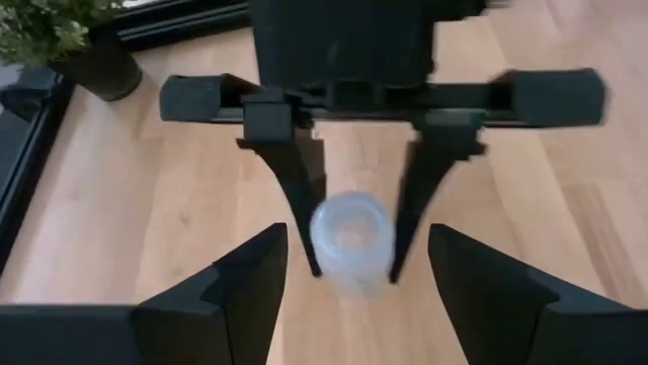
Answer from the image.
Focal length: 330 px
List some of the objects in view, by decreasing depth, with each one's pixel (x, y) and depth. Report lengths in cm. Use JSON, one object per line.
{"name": "black frame", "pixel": [160, 22], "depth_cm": 44.8}
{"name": "green potted plant", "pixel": [75, 39], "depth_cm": 29.3}

